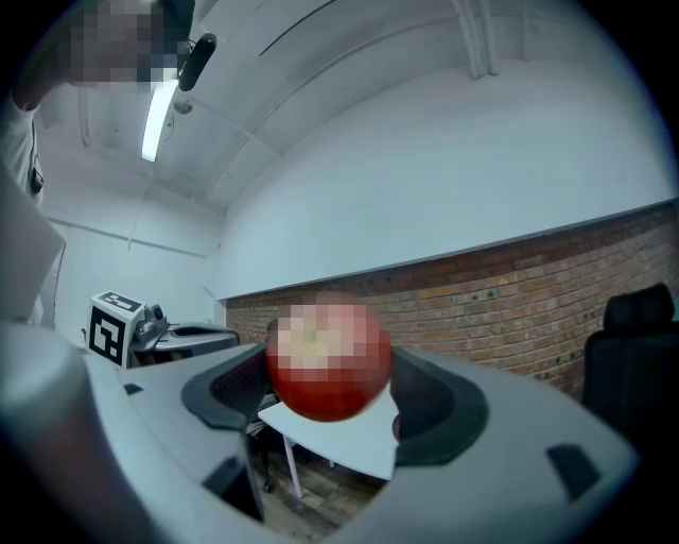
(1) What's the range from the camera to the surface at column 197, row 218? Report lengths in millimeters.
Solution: 2107 mm or so.
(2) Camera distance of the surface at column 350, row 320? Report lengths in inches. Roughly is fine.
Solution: Roughly 3 in.
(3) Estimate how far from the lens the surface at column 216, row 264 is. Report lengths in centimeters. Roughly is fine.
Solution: Somewhere near 230 cm.
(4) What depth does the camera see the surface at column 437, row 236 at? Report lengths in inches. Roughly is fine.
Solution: Estimated at 27 in.
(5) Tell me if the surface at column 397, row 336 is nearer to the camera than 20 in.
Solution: no
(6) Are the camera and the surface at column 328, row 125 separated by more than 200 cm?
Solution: no
